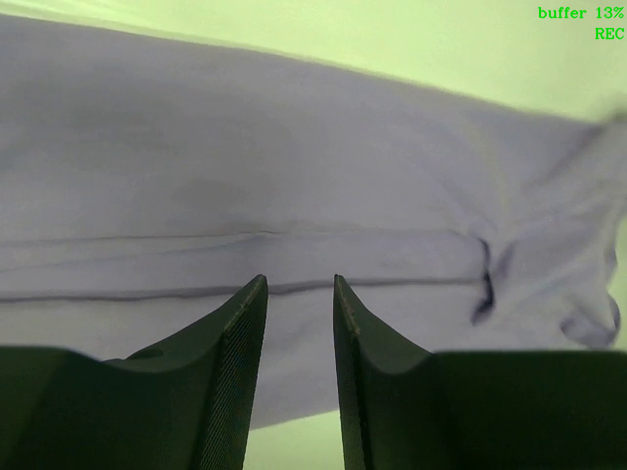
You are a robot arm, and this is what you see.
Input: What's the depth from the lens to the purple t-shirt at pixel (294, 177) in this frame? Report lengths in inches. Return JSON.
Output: {"answer_in": 9.4}
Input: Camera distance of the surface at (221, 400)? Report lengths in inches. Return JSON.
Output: {"answer_in": 3.0}
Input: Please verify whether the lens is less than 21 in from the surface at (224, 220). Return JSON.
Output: {"answer": true}
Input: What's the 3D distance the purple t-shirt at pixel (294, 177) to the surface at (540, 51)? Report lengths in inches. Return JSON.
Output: {"answer_in": 9.7}
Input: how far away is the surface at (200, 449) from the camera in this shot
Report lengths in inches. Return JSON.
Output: {"answer_in": 2.7}
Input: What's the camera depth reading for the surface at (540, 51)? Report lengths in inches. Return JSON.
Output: {"answer_in": 12.5}
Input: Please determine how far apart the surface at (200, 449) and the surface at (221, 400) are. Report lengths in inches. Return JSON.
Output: {"answer_in": 0.4}
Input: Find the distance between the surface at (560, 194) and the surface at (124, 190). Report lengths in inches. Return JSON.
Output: {"answer_in": 15.4}
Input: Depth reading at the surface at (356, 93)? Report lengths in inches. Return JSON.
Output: {"answer_in": 9.6}
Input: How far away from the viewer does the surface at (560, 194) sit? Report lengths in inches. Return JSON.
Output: {"answer_in": 15.0}
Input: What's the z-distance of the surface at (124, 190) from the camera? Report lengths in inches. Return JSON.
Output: {"answer_in": 7.8}
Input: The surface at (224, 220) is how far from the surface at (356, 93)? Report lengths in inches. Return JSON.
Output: {"answer_in": 4.5}
